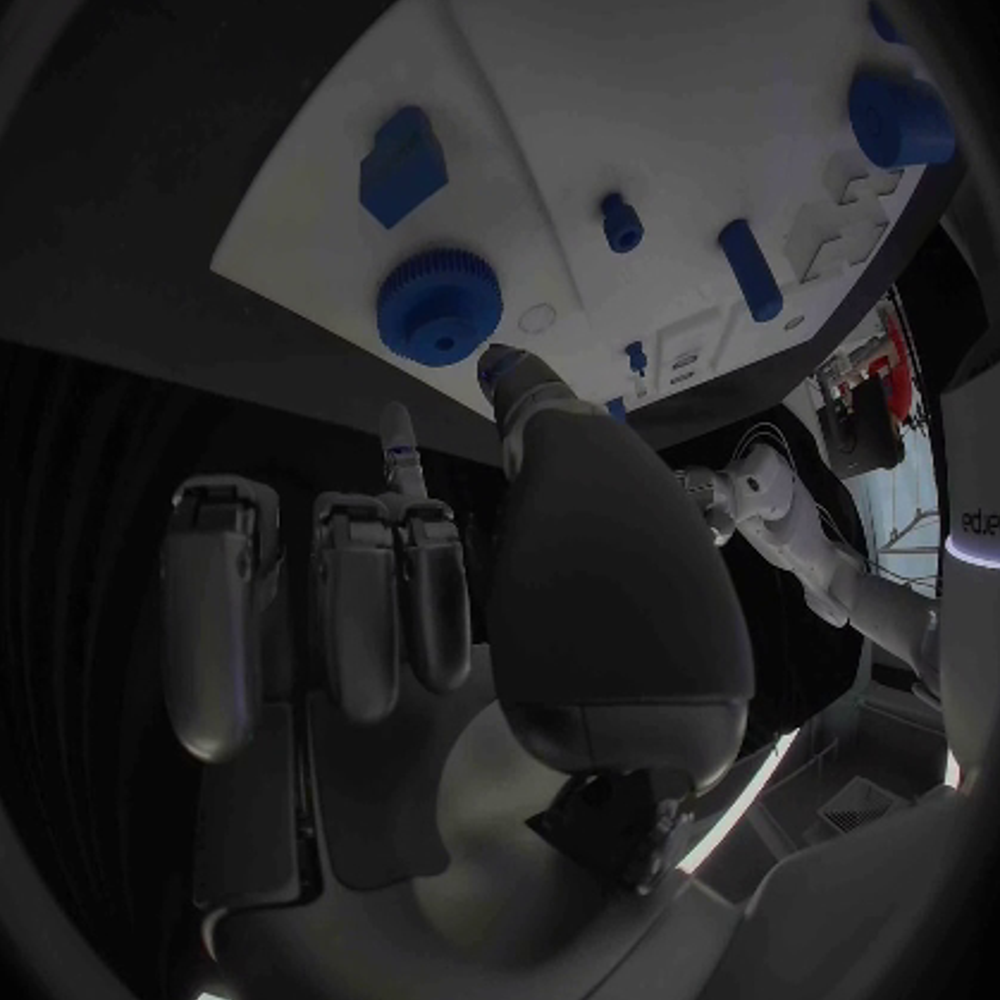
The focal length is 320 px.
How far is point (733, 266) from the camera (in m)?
0.105
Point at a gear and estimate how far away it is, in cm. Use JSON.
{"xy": [440, 306], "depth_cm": 13.0}
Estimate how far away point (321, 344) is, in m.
0.169
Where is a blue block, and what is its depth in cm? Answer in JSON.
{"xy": [402, 161], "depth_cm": 6.5}
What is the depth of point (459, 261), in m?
0.122
